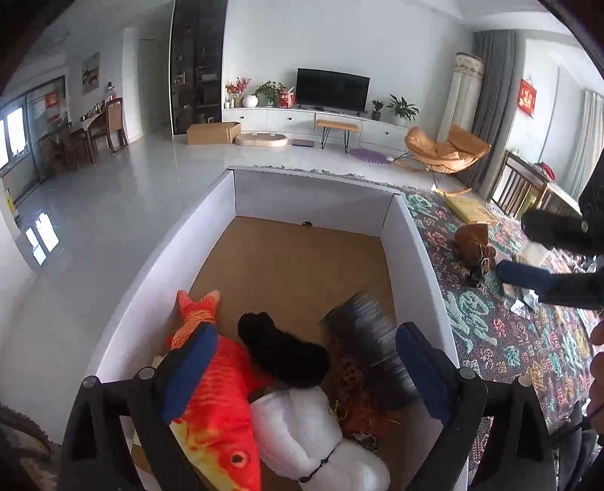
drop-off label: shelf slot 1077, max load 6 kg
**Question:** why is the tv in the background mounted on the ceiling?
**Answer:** it isn't on the ceiling, it's standing on a low white cabinet.

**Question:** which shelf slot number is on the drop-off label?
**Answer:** the label says shelf slot 1077.

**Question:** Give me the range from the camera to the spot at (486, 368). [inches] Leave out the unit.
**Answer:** 10

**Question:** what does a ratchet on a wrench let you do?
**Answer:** it lets you keep turning a fastener one way without taking the wrench off to reset it.

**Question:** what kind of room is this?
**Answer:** it looks like a living room in a home, with a dining area off to the left.

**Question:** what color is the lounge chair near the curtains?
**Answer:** tan brown

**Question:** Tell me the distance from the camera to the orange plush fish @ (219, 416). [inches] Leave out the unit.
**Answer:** 5

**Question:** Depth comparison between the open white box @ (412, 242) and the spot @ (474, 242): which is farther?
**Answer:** spot @ (474, 242)

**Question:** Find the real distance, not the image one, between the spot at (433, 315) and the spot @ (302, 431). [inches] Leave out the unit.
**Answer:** 7

